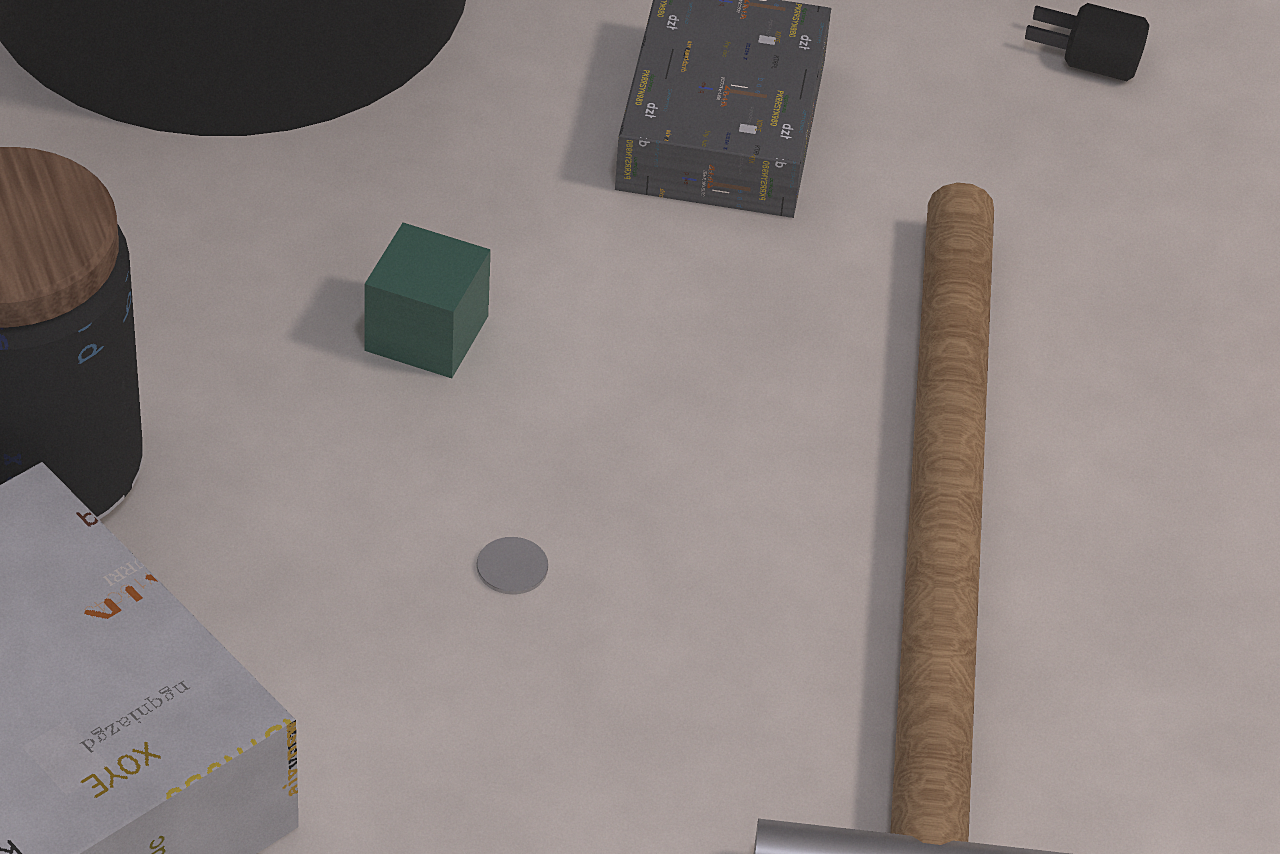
How far does the camera sit from the charger at (1095, 39)? -> I'd say 138 cm.
depth of the cube at (426, 300) -> Approximately 124 cm.
Work out which of the spot at pixel (443, 213) and the spot at pixel (109, 677) is closer to the camera. -> The spot at pixel (109, 677) is nearer.
Report the depth value at the box at (724, 103). -> I'd estimate 133 cm.
The coin at (512, 565) is less than 60 cm from camera, true? Write 1 for yes and 0 for no. -> 0
From where the camera is, is the spot at pixel (936, 698) the more distant one compared to the spot at pixel (800, 31)? Write 1 for yes and 0 for no. -> 0
depth check: the spot at pixel (647, 103) beyond the spot at pixel (162, 764)? Write 1 for yes and 0 for no. -> 1
Find the depth of the spot at pixel (243, 718). -> I'd estimate 108 cm.
